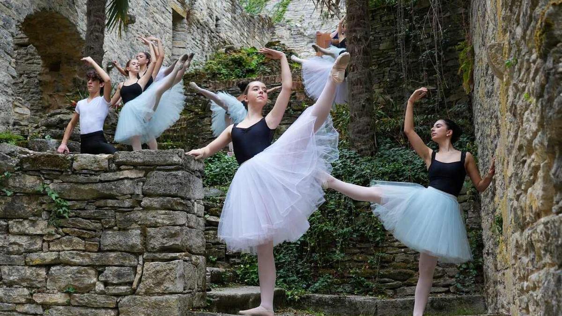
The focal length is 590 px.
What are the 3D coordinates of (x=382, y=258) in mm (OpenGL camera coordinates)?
(1195, -1182, -7008)

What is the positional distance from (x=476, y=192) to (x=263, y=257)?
11.0ft

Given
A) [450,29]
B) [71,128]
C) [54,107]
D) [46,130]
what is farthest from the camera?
[54,107]

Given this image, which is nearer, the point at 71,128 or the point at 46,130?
the point at 71,128

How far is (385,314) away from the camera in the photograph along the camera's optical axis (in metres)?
5.76

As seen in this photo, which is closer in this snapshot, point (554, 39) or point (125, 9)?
point (554, 39)

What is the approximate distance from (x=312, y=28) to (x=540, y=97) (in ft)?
73.1

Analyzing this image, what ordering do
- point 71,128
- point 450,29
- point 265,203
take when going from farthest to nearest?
point 450,29 → point 71,128 → point 265,203

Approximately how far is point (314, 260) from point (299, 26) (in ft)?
58.3

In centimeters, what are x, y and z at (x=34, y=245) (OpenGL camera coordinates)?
(-201, -71, -484)

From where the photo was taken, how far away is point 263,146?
4.34 m

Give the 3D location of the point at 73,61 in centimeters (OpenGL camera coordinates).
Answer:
(-421, 197, -1209)

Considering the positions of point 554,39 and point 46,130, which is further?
point 46,130

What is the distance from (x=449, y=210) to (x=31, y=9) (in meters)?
8.61

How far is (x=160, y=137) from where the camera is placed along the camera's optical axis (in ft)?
34.8

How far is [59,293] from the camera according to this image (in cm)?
473

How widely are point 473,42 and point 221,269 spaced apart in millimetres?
3829

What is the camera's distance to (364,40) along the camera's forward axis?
8.74 m

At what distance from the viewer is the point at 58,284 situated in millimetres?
4742

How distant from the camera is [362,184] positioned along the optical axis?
757cm

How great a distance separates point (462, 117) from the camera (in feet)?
27.4

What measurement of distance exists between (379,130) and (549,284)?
6.84 meters

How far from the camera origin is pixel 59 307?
4.70m
